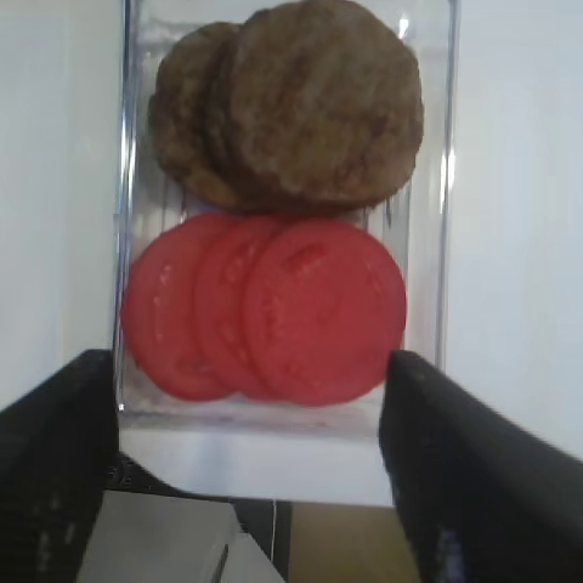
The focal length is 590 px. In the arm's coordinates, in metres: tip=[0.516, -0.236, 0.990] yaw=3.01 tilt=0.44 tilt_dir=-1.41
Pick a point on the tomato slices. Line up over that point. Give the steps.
Tomato slices: pixel (265, 309)
Spot straight below the gripper: (289, 346)
Gap right in the image ≈ -0.010 m
Gap up in the image ≈ 0.016 m
Image right, in the arm's axes = (cos(yaw), sin(yaw)) = (cos(3.01), sin(3.01)) = (-0.991, 0.131)
Image up, in the arm's axes = (-sin(yaw), cos(yaw)) = (-0.131, -0.991)
Move = gap right * image right + gap up * image up = -0.010 * (-0.991, 0.131) + 0.016 * (-0.131, -0.991) = (0.008, -0.017) m
Goal = tip + move = (0.516, -0.236) + (0.008, -0.017) = (0.524, -0.253) m
Distance to move = sqrt(0.008^2 + (-0.017)^2) = 0.019 m
Lined up before moving (within 0.02 m)? 0.019 < 0.02, so yes
